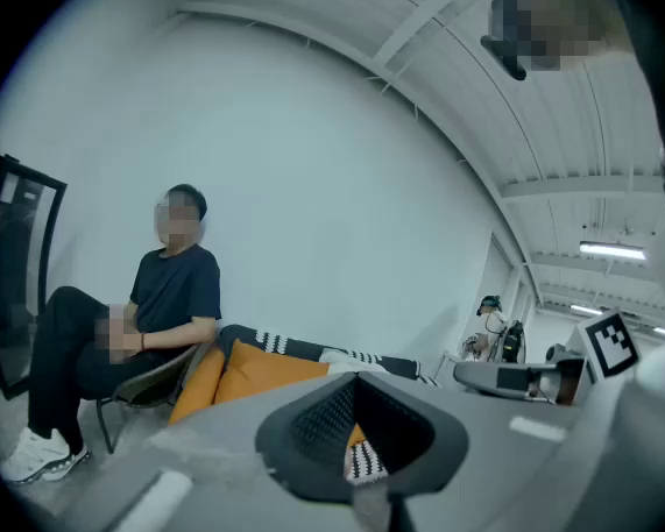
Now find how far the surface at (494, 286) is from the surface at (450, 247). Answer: roughly 5.7 ft
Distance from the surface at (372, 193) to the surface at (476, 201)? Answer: roughly 4.7 ft
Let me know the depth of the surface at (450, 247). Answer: roughly 4.6 ft
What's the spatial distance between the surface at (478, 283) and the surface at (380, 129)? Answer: roughly 6.0 ft
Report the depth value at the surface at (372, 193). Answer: roughly 3.7 ft
